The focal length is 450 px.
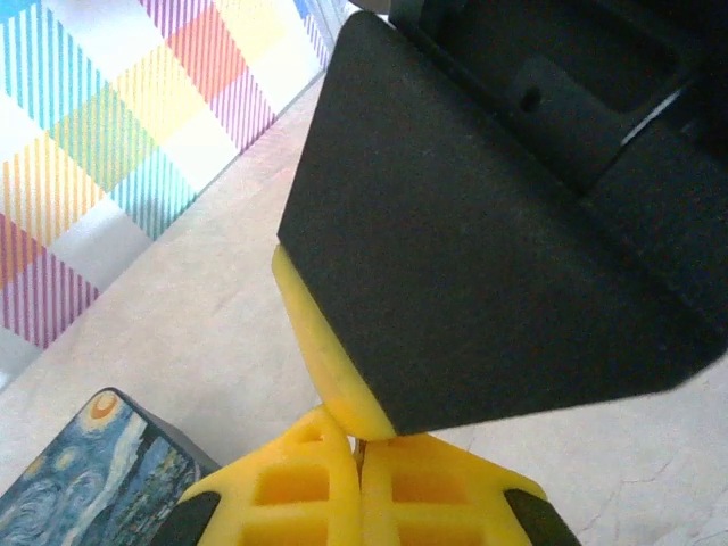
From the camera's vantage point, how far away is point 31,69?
44.2 cm

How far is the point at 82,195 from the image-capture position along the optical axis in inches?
19.71

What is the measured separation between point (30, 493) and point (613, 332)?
359 mm

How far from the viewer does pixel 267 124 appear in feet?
2.19

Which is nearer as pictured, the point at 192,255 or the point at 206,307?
the point at 206,307

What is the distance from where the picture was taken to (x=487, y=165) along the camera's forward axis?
0.155 feet

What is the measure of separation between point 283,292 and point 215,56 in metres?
0.61

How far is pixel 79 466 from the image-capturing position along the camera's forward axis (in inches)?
11.06

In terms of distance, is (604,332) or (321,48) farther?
(321,48)

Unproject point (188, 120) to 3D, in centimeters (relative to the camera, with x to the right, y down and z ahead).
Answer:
(-21.9, -20.0, 57.4)

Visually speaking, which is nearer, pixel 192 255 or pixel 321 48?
pixel 192 255

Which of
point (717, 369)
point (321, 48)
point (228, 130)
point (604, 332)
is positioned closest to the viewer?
point (604, 332)

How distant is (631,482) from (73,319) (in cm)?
56.5

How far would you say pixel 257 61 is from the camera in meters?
0.63

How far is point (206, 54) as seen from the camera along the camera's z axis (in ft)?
1.88

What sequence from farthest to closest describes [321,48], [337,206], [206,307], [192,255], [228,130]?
[321,48] > [228,130] > [192,255] > [206,307] > [337,206]

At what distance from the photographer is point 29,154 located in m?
0.46

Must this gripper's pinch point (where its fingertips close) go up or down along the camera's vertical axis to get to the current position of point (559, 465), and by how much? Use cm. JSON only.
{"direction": "down", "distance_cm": 7.6}

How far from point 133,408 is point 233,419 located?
0.08m

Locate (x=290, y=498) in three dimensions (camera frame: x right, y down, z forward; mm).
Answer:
(-11, 37, 73)

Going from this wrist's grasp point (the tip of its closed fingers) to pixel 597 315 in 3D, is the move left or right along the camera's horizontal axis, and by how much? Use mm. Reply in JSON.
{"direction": "right", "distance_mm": 21}

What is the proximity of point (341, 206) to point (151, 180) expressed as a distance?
0.57 metres

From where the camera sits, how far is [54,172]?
475 mm

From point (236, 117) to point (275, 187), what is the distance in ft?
0.50

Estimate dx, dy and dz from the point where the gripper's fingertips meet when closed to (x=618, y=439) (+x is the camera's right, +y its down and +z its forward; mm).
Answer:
(151, 61, 164)

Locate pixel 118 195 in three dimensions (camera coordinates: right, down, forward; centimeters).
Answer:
(-28.6, -9.5, 53.1)

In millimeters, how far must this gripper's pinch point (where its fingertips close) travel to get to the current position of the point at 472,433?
218
